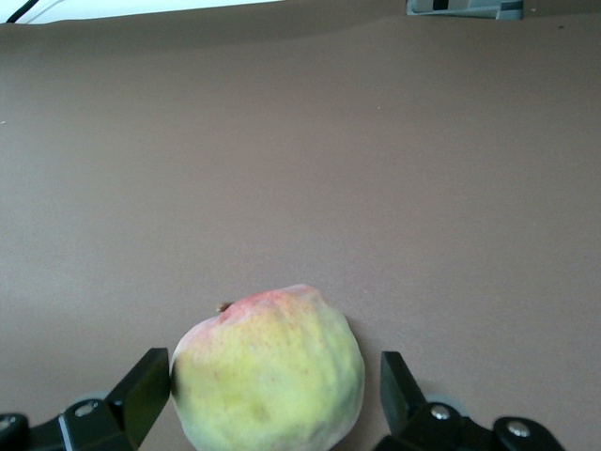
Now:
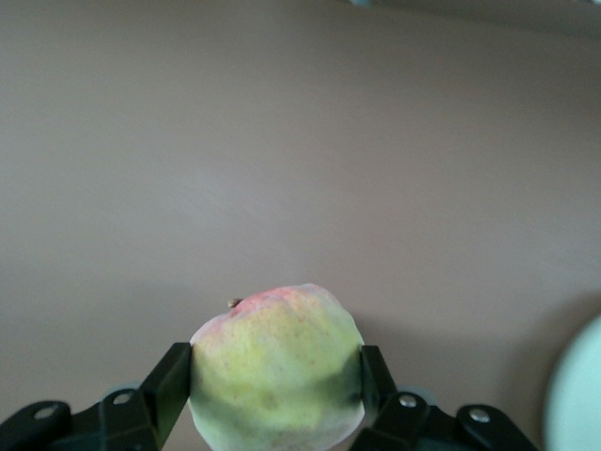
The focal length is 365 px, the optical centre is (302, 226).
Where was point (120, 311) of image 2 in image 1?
[173, 435]
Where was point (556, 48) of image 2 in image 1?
out of view
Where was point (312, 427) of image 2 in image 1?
moved
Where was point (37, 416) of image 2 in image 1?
on the gripper
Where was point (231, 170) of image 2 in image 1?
[343, 226]
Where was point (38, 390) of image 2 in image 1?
out of view
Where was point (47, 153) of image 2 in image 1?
[125, 217]
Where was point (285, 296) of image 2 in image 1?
moved
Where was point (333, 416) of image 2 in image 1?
moved
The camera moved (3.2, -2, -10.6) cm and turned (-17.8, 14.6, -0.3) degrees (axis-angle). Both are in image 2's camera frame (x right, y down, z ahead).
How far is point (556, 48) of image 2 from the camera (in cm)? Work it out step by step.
Same point in image 1: out of view, so can't triangulate
Depth ≈ 33.4 cm
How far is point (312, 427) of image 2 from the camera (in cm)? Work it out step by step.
Same point in image 1: it moved, so can't triangulate
Depth ≈ 12.7 cm
